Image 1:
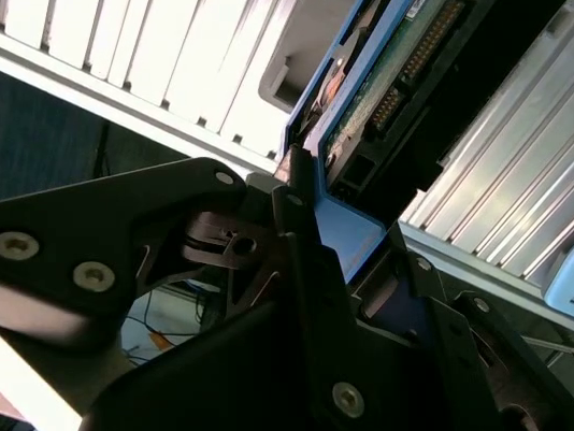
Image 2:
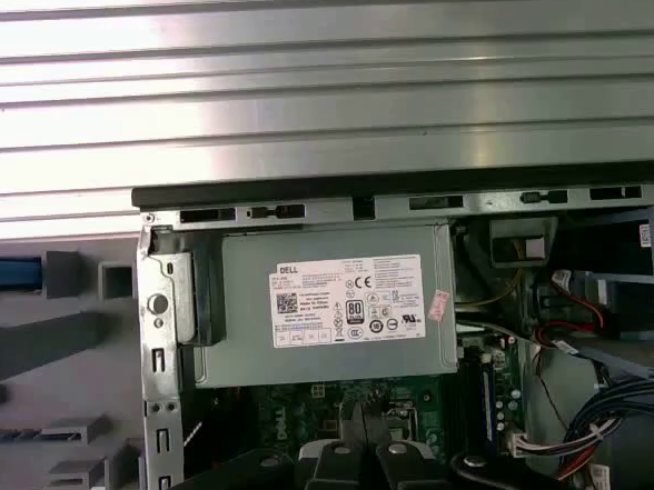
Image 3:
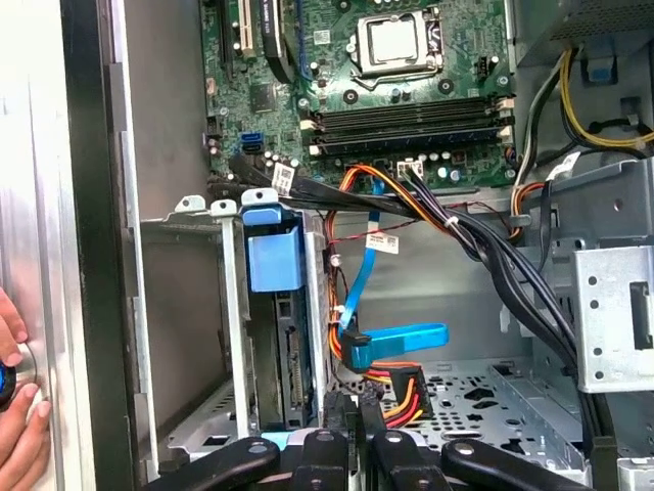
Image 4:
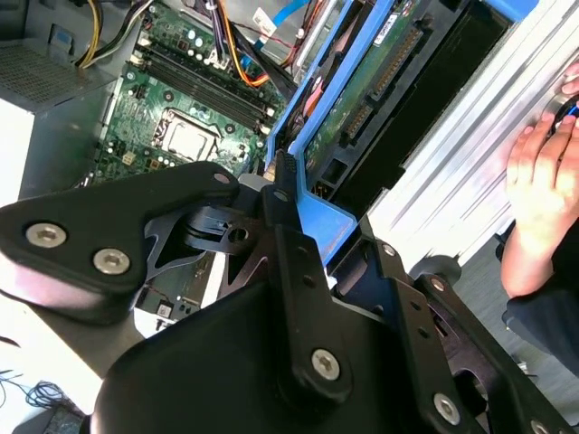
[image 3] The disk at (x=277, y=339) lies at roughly 7.7 inches from the camera.
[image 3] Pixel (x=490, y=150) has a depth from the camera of 12.3 inches.
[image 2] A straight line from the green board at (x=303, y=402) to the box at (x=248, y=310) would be 6.6 inches long.
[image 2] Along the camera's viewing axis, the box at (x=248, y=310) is 8.8 inches out.
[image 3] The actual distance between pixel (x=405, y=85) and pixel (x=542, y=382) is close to 9.7 inches.
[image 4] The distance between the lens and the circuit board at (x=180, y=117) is 15.9 inches.
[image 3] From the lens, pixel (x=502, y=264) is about 9.0 inches away.
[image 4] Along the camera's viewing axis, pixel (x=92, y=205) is 3.1 inches out.
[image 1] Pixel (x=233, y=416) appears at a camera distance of 2.5 inches.
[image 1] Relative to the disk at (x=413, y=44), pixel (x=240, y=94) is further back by 12.1 inches.
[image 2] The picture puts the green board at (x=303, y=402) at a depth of 14.1 inches.
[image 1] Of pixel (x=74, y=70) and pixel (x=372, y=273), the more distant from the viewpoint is pixel (x=74, y=70).
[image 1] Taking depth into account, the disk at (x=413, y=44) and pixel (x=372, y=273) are 2.8 inches apart.
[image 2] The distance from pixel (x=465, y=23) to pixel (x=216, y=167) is 10.0 inches.
